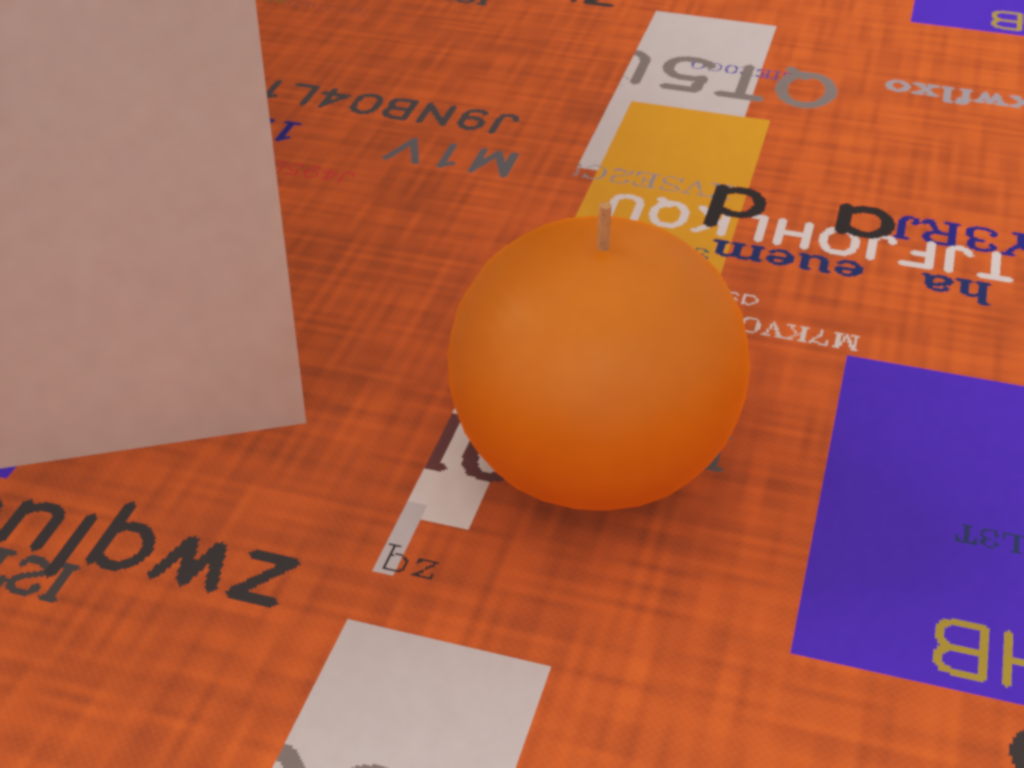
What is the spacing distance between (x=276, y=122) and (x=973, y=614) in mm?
265

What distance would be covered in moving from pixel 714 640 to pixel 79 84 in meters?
0.166

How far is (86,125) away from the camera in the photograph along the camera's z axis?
0.922 feet

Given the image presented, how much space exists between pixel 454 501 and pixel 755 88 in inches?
8.43

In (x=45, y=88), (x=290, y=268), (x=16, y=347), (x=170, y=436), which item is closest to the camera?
(x=45, y=88)

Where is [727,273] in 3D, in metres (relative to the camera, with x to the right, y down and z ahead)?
(0.058, -0.030, 0.388)

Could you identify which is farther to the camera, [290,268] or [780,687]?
[290,268]

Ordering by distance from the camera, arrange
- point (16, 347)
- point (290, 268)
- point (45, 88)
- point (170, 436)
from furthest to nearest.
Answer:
point (290, 268), point (170, 436), point (16, 347), point (45, 88)

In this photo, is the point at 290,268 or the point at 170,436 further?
the point at 290,268

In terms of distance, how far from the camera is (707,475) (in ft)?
1.072

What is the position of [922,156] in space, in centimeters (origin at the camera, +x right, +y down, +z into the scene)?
(12.5, -6.9, 43.6)

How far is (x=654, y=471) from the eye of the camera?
289 mm

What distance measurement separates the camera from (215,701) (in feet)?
0.910

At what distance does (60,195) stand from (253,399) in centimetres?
6.8

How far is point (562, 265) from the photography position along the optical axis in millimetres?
289

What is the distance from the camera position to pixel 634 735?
27.1 cm

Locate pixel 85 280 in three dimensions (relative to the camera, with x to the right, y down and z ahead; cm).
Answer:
(-9.0, -2.2, 30.3)

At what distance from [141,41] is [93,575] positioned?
0.111 meters

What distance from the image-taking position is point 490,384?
0.288 meters

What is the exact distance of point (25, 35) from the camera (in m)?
0.267

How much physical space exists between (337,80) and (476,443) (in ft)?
0.693

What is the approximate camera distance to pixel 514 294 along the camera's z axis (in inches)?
11.35
